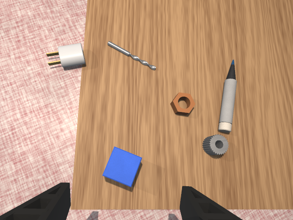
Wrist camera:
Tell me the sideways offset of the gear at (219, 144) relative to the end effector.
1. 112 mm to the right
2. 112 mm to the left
1.
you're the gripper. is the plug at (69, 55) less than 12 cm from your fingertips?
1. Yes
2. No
2.
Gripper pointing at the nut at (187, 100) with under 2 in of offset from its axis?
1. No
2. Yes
1.
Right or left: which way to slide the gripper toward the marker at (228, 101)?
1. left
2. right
2.
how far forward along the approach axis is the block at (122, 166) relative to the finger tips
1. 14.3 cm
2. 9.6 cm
2.
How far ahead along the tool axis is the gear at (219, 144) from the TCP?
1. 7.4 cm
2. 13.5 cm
2.
